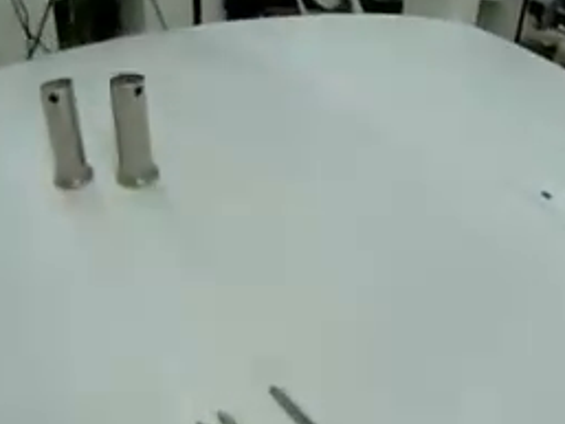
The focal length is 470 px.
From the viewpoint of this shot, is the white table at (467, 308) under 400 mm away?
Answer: Yes.
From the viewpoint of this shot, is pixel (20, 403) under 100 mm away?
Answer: No.
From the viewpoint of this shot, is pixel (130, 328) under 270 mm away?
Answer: Yes.
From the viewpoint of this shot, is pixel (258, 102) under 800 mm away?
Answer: Yes.
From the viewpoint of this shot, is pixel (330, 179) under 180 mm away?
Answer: No.
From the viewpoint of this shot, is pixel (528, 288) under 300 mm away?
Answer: Yes.
